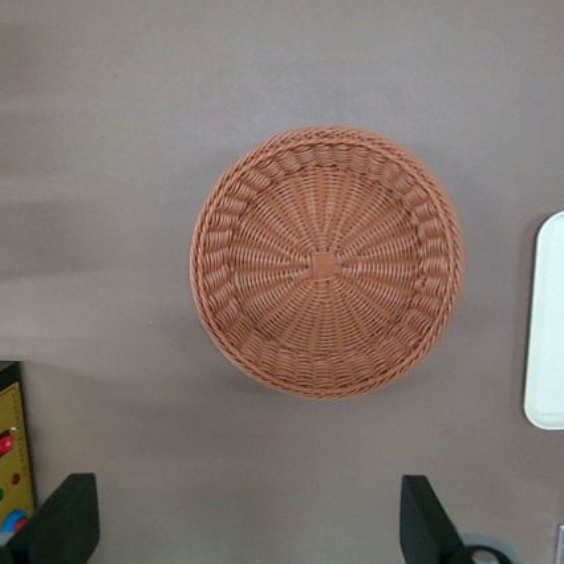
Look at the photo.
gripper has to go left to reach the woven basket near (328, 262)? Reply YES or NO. NO
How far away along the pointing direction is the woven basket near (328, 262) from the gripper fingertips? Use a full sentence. The gripper's remaining advance to be level with the woven basket near (328, 262) is 44.2cm.
